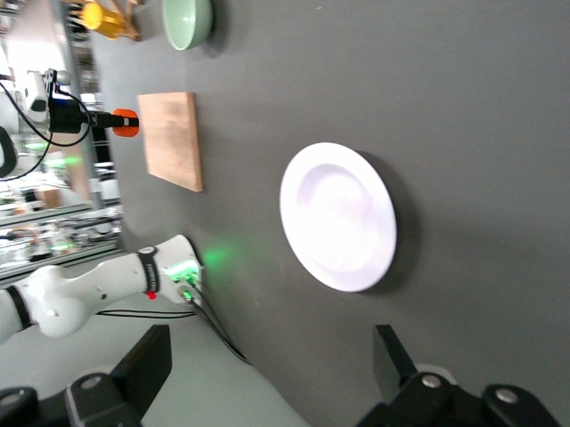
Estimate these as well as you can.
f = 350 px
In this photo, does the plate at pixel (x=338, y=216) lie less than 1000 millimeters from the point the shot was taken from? yep
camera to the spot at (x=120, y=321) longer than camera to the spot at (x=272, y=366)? yep
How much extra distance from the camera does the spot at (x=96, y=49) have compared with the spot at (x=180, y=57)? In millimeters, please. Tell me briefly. The gap is 464 millimeters.
